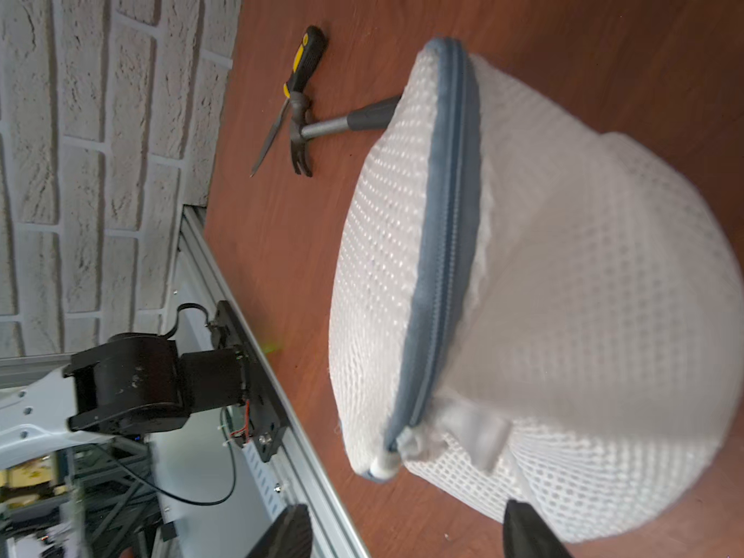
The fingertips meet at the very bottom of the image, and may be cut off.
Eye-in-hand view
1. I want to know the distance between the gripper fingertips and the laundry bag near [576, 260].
78 millimetres
